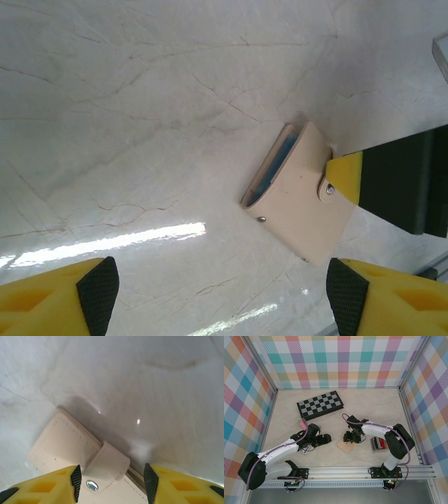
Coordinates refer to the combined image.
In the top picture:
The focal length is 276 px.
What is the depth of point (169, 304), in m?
0.17
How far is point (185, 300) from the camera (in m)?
0.18
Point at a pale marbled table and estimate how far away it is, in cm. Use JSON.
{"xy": [141, 105], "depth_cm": 14.1}
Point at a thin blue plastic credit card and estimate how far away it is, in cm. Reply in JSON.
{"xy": [274, 165], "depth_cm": 20.1}
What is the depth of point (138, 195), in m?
0.15
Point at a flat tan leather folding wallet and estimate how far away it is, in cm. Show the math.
Location: (308, 209)
Endpoints: (279, 238), (332, 149)
Size in pixels = sqrt((332 - 279)^2 + (238 - 149)^2) = 104 px
Real size ≈ 8.2 cm
Depth = focal length * real size / size in pixels = 276 * 8.2 / 104 = 21.8 cm
